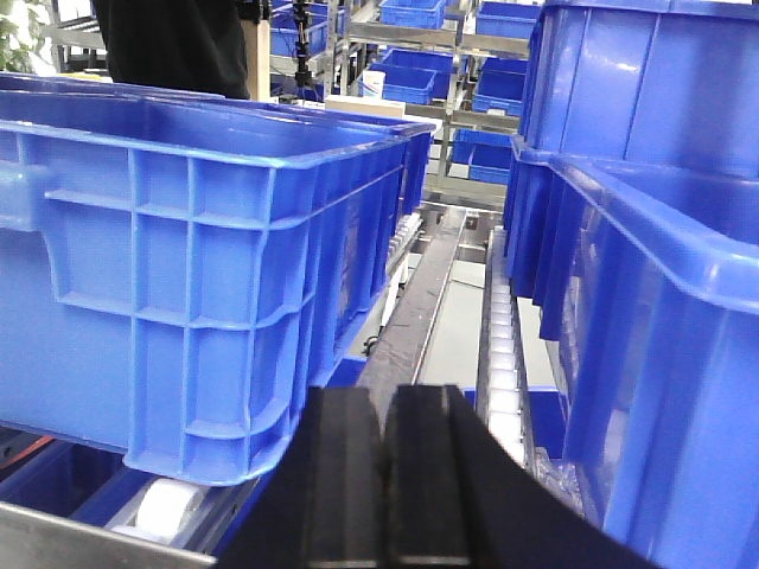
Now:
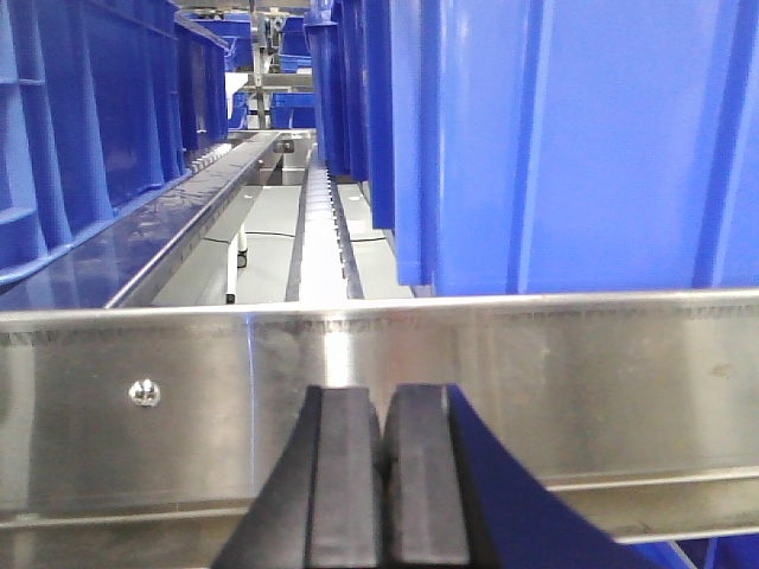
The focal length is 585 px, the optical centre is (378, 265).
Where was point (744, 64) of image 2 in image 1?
out of view
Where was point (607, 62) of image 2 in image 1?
out of view
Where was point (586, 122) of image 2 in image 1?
out of view
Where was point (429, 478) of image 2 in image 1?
moved
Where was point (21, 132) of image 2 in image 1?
[294, 343]
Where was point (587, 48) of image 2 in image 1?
out of view
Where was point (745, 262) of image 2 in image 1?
out of view
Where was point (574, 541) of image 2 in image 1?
on the gripper
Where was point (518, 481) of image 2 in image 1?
on the gripper
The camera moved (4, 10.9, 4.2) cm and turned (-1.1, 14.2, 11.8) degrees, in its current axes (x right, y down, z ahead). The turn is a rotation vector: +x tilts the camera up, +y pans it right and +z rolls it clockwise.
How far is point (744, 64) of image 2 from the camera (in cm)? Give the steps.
Same point in image 1: out of view, so can't triangulate
Depth by eye ≈ 19.8 cm
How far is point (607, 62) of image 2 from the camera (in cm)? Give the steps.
Same point in image 1: out of view, so can't triangulate
Depth by eye ≈ 19.7 cm
